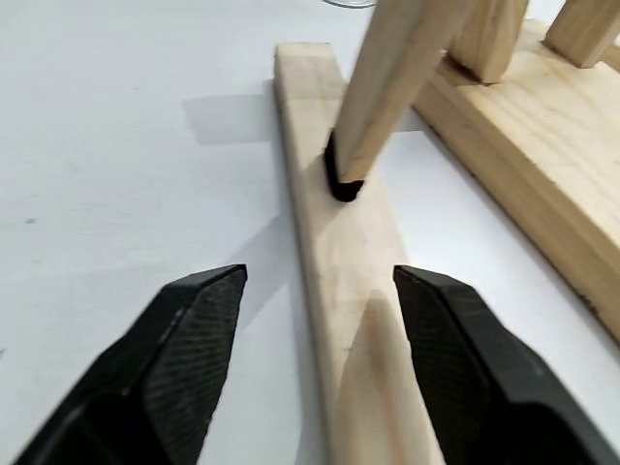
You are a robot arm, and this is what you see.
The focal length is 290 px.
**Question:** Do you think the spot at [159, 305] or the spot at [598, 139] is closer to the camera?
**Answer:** the spot at [159, 305]

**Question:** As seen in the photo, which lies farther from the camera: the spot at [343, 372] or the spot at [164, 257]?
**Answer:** the spot at [164, 257]

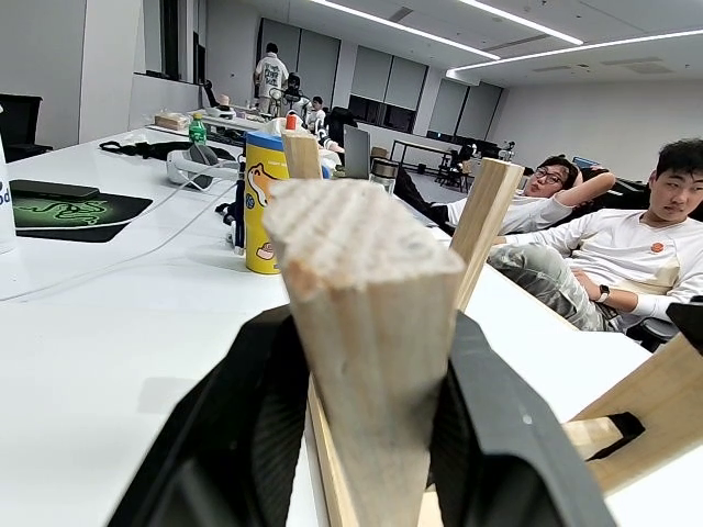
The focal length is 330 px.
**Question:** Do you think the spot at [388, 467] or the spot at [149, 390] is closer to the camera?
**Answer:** the spot at [388, 467]

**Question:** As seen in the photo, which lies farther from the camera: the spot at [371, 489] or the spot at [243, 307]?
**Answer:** the spot at [243, 307]

